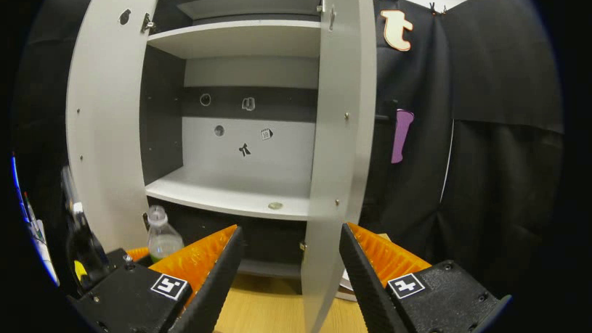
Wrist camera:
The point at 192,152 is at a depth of 73 cm.
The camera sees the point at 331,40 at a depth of 28 cm.
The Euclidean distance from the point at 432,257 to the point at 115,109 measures 165 cm.
